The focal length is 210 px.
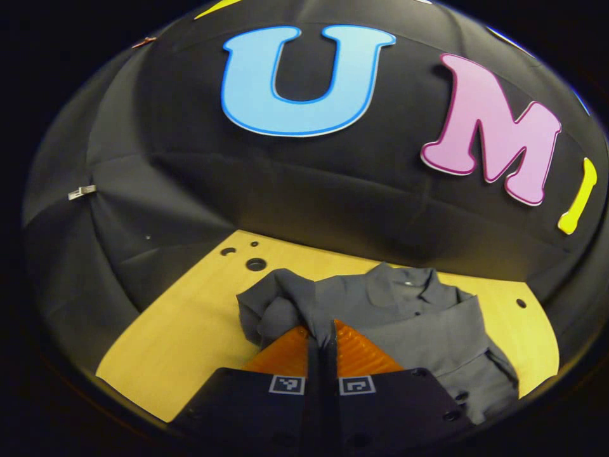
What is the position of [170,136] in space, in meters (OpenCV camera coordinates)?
(-0.365, -0.278, 0.401)

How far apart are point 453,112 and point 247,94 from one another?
1.254 ft

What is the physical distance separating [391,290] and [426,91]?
48.3 centimetres

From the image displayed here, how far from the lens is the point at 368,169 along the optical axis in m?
0.351

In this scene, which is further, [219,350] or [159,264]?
[159,264]

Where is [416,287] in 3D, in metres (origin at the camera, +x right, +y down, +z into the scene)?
(0.277, 0.167, 0.433)

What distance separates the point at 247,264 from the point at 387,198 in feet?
1.210

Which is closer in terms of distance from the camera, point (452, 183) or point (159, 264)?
point (452, 183)

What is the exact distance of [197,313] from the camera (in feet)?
1.070

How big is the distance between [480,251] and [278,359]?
565 mm

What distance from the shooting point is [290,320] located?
13.7cm

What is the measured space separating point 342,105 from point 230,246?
0.484m

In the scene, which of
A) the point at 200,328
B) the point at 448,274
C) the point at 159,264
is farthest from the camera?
the point at 159,264

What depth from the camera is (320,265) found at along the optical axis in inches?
20.20

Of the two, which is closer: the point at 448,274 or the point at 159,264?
the point at 448,274

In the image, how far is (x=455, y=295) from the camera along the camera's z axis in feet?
1.315

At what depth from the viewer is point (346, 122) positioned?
11.95 inches

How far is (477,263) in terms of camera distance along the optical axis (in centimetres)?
41.5

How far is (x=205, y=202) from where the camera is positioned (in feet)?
1.796

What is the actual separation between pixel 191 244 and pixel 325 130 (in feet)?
1.824

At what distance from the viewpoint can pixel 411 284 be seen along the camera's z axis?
0.443 metres

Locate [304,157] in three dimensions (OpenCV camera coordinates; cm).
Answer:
(-0.2, -15.5, 37.1)

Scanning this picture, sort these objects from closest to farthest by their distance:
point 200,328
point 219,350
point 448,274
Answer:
point 219,350, point 200,328, point 448,274
